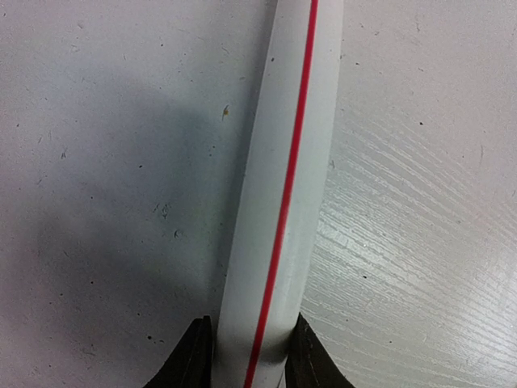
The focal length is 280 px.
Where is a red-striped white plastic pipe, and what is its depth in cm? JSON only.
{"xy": [287, 159], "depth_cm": 8.8}
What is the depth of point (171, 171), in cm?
9.7
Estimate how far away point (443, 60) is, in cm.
9.7
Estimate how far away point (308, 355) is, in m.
0.065
